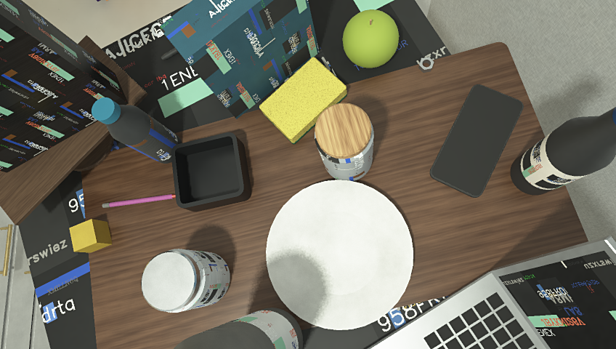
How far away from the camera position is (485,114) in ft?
1.885

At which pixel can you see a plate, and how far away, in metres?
[339, 254], 0.563 metres

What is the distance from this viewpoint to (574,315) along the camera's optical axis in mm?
422

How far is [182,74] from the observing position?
2.202 ft

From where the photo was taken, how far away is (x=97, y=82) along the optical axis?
1.705 feet

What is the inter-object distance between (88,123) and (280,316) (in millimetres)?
387

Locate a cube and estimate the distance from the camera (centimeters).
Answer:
(90,235), 58.7 centimeters

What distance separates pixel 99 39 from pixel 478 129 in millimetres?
1610

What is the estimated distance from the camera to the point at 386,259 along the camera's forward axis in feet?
1.802

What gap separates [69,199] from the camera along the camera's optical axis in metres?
0.648

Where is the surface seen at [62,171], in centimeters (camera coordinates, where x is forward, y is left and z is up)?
(57.7, 35.4, 0.5)

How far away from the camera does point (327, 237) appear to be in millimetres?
571

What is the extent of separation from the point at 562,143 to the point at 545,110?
48.3 cm

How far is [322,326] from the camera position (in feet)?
1.735

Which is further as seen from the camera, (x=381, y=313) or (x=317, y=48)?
(x=317, y=48)

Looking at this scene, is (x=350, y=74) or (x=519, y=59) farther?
(x=519, y=59)

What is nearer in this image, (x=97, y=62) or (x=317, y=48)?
(x=97, y=62)

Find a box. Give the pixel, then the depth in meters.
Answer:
[243, 45], 0.505 meters

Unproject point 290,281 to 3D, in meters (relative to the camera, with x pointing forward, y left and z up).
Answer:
(0.556, 0.024, -0.149)

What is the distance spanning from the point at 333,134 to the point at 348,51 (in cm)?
17.9

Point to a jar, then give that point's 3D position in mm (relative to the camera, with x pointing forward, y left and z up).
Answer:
(184, 280), at (469, 144, -124)
